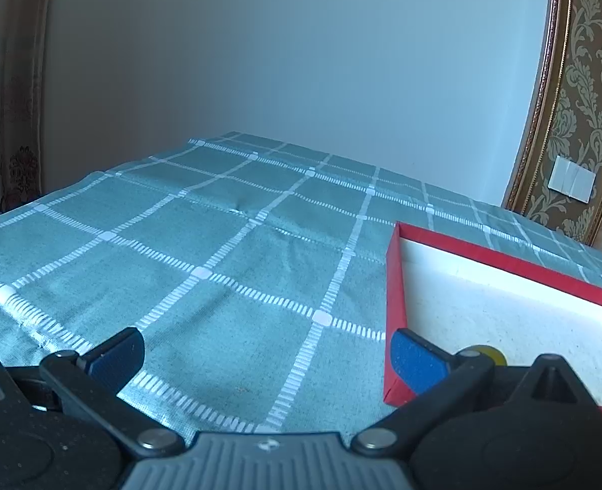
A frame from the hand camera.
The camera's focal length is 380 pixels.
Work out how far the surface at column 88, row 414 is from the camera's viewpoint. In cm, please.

6.4

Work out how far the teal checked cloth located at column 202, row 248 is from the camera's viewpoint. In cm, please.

28.6

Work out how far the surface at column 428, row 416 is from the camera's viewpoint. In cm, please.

7.0

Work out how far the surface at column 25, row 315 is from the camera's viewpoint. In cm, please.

16.9

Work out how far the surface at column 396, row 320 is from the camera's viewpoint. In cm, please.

21.0

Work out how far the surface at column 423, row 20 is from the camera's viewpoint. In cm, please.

71.4

